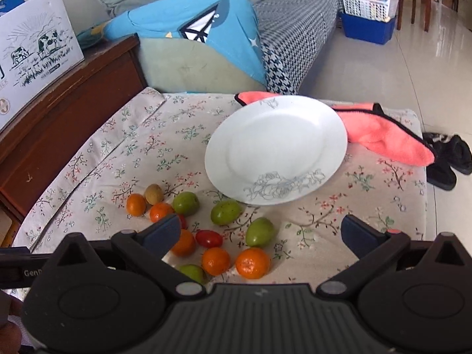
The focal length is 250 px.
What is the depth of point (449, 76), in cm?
108.5
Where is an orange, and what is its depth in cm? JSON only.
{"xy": [252, 263], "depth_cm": 21.7}
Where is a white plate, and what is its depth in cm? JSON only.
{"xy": [276, 150], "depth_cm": 35.1}
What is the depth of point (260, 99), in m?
0.432
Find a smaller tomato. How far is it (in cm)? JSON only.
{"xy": [206, 238], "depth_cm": 25.3}
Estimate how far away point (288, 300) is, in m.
0.052
